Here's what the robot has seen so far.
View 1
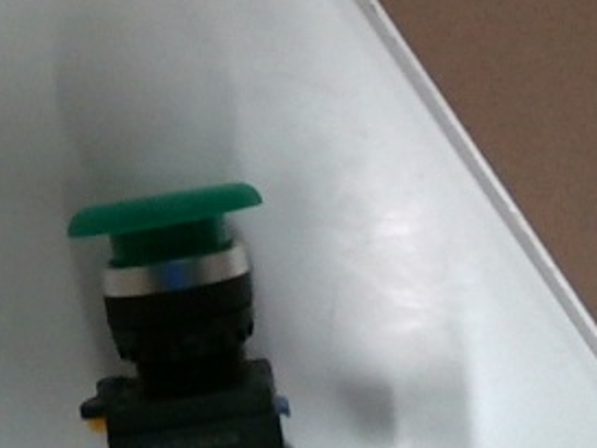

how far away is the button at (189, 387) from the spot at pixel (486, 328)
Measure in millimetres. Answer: 74
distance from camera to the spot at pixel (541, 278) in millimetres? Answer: 203
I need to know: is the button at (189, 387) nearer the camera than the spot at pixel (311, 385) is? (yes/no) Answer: Yes
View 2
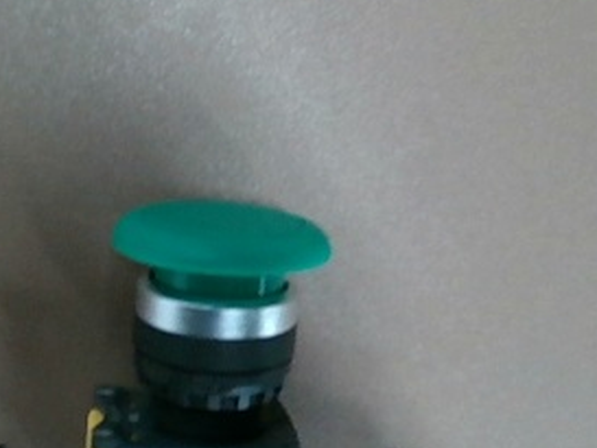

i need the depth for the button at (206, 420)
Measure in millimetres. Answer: 146
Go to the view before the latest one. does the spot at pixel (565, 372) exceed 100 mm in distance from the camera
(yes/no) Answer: Yes
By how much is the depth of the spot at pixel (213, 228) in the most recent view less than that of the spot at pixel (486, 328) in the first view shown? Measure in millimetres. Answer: 60
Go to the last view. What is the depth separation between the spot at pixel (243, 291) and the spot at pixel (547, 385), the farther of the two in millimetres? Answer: 39
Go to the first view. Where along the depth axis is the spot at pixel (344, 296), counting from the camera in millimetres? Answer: 200
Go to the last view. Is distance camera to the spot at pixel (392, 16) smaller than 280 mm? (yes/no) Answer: Yes
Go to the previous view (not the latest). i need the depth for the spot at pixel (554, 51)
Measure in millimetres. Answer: 214
